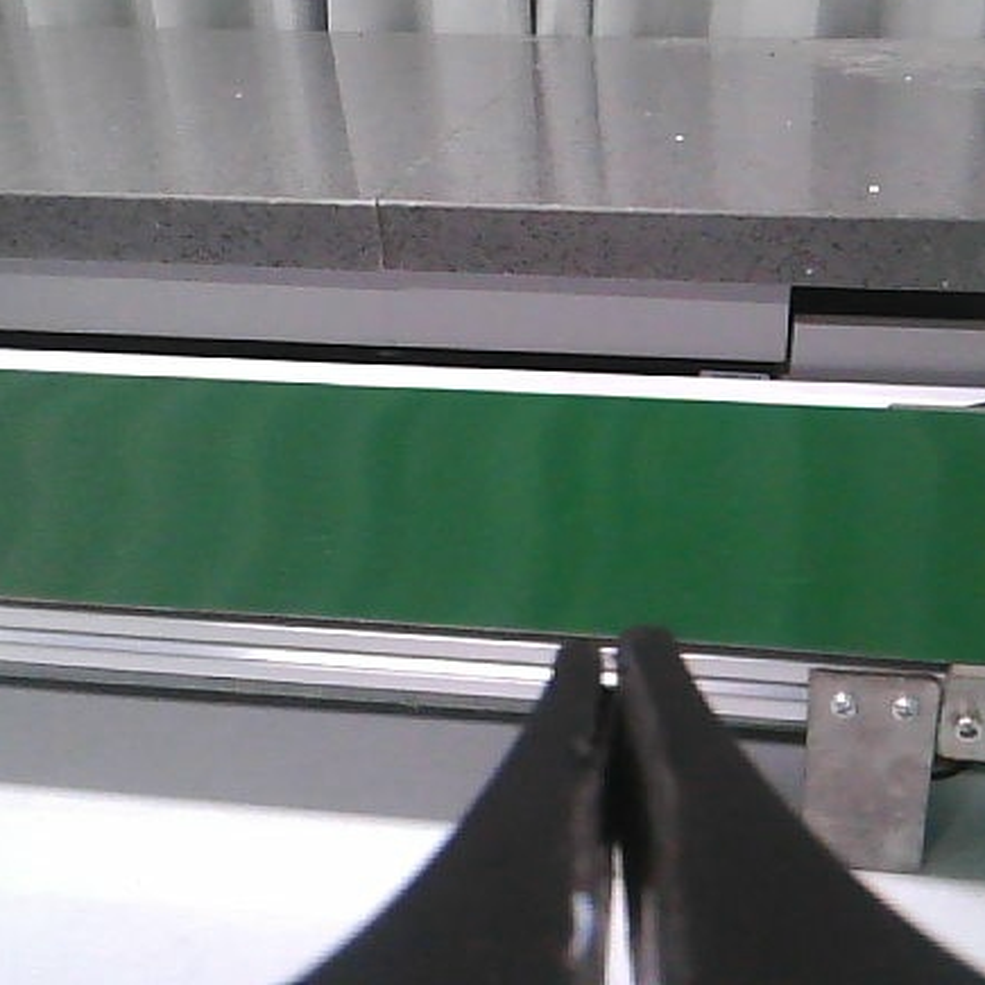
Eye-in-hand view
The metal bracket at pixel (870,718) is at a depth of 11.8in.
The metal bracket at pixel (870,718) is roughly 1.3in across.
